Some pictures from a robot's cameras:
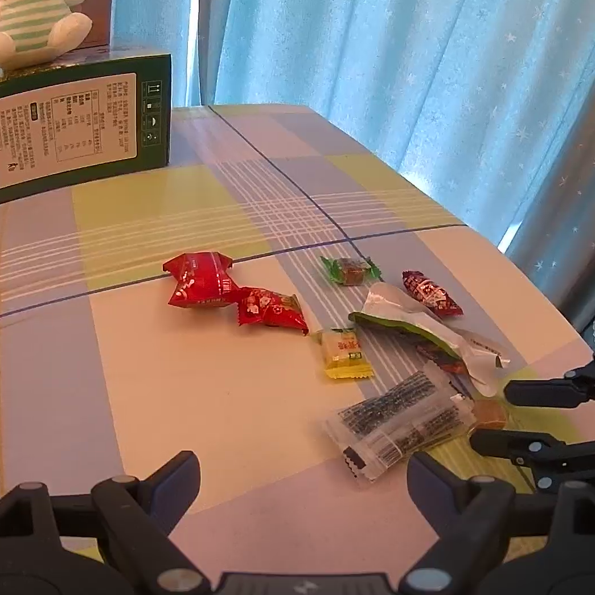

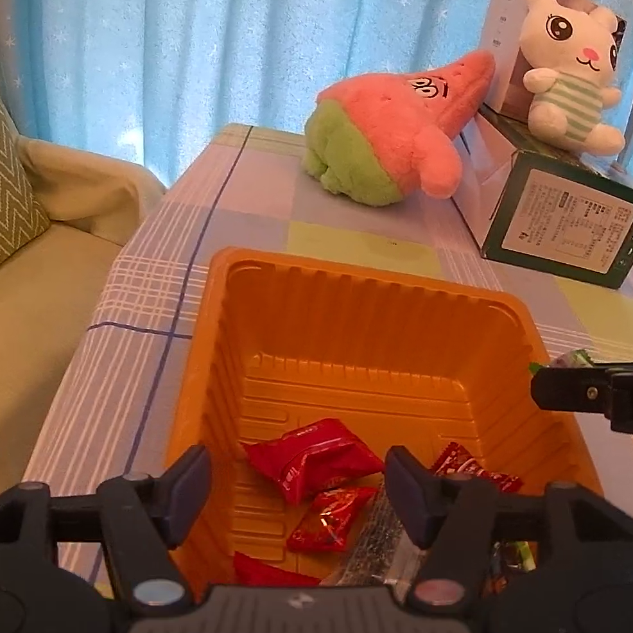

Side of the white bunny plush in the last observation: right.
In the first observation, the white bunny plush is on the left.
